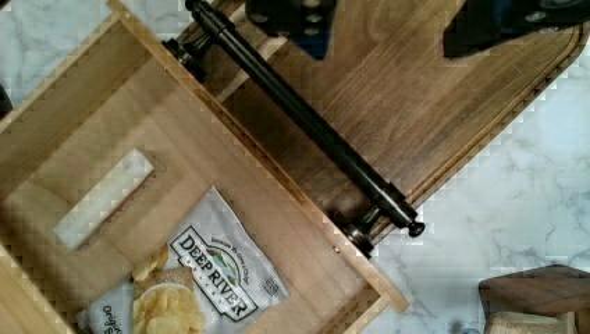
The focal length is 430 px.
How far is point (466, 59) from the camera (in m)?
0.442
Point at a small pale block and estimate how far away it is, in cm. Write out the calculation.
Pixel: (105, 199)
Endpoints: (62, 241), (145, 158)
Span in pixels = √((145 − 62)² + (241 − 158)²) = 117 px
Real span ≈ 11.5 cm
Distance = focal length × real span / span in pixels = 430 × 11.5 / 117 = 42.3 cm
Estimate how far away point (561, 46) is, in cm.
43.4
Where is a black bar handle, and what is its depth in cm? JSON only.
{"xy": [306, 121], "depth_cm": 38.4}
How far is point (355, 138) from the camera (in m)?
0.448
